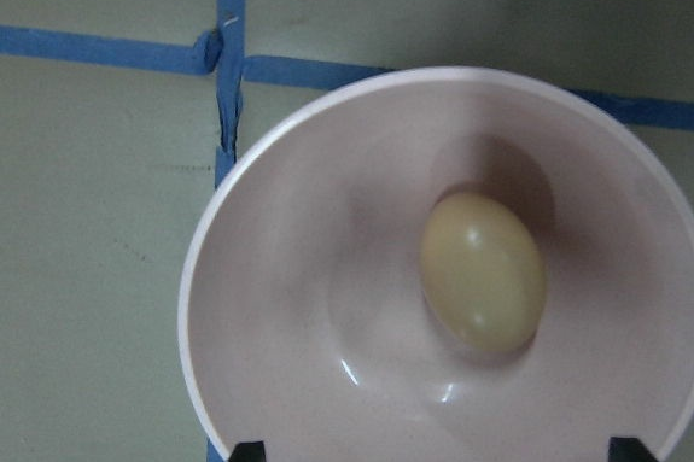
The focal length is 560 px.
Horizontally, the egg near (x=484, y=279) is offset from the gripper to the right.
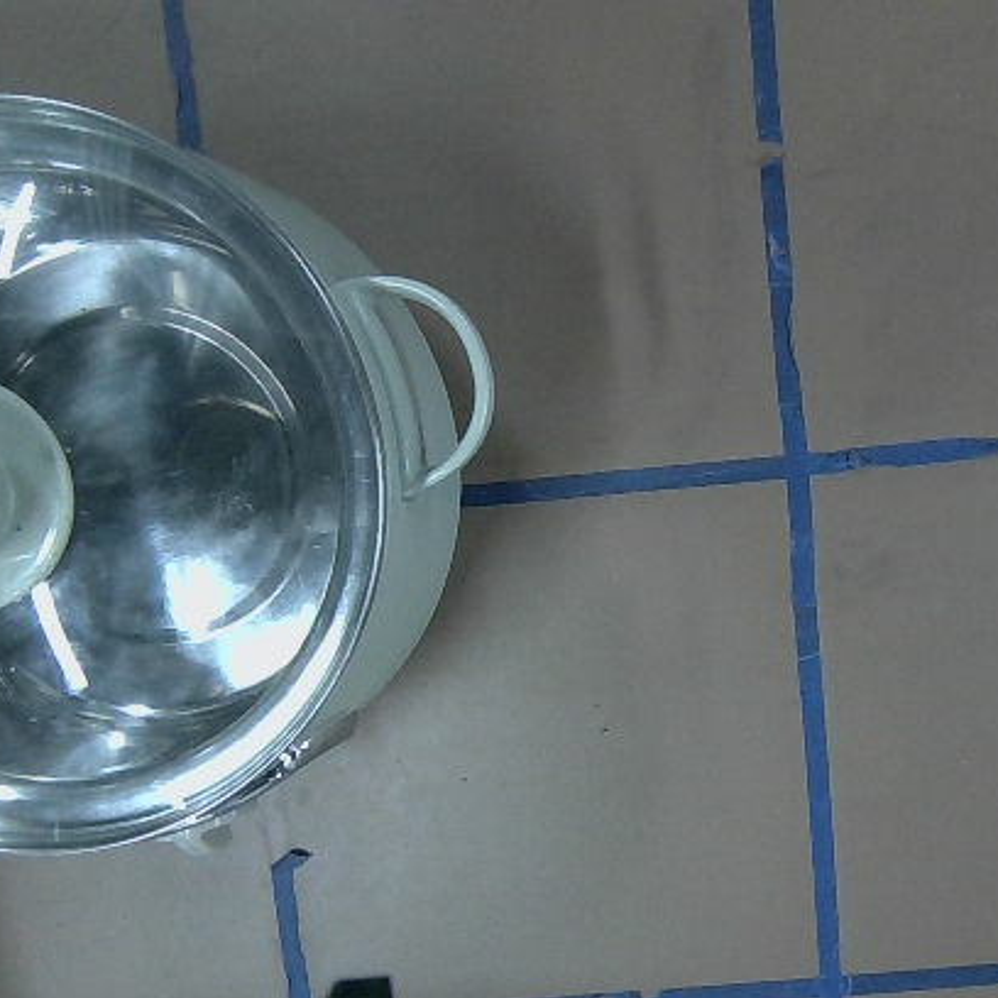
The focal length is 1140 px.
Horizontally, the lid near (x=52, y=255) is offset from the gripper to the left.
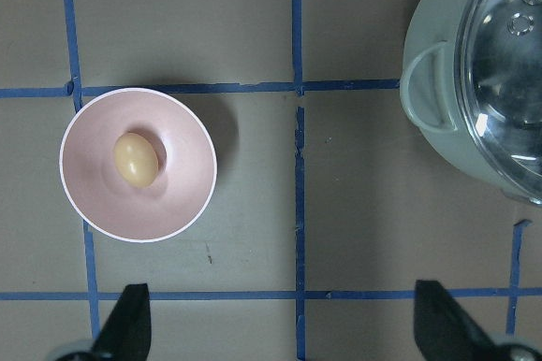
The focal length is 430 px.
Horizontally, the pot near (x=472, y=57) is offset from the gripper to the right.
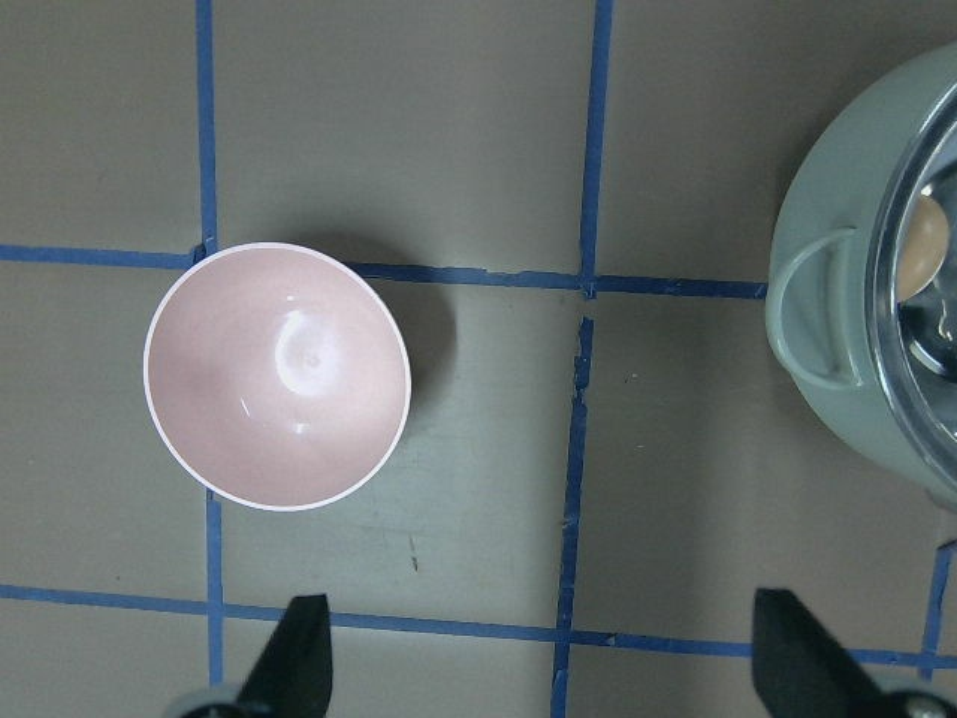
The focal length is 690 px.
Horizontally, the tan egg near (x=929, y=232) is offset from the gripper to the right.
